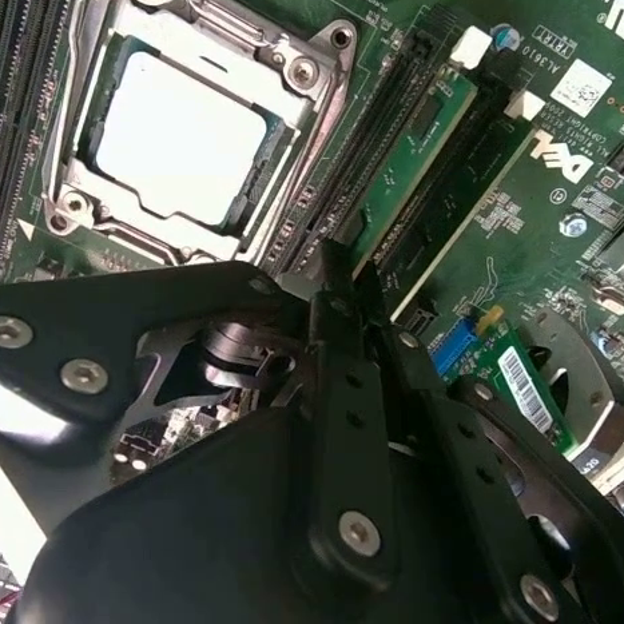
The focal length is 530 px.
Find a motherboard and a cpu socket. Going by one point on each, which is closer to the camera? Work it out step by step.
Motherboard: at (513, 143), depth: about 13.1 cm
Cpu socket: at (199, 112), depth: about 15.2 cm
Comparison: 13.1 < 15.2
Closer: motherboard
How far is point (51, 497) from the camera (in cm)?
6.9
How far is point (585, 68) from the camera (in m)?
0.147
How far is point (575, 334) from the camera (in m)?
0.144
